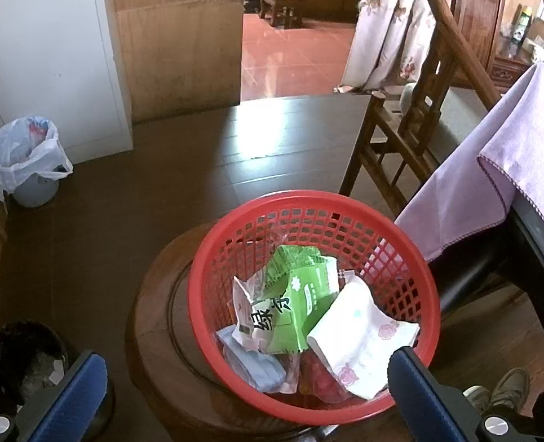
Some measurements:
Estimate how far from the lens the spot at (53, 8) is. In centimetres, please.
67.9cm

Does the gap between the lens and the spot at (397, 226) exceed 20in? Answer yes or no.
no

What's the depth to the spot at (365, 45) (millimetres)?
1618mm

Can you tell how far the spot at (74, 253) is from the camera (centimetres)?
86.7cm

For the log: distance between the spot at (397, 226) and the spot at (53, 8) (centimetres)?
99.1cm

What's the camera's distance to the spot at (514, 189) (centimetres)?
20.6cm

